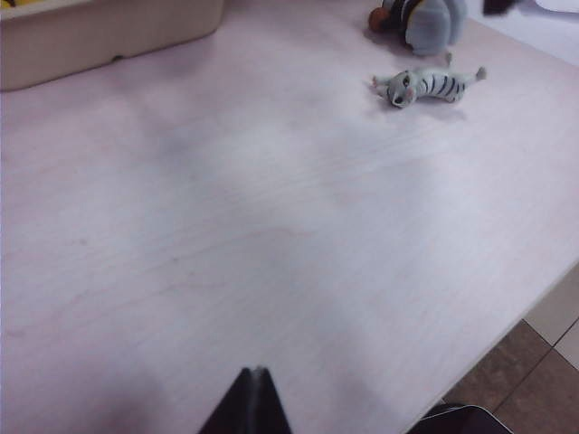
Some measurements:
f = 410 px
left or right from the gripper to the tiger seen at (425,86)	right
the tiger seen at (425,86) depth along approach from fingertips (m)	0.174
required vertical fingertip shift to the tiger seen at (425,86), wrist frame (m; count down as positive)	-0.032
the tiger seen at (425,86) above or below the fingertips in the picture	above
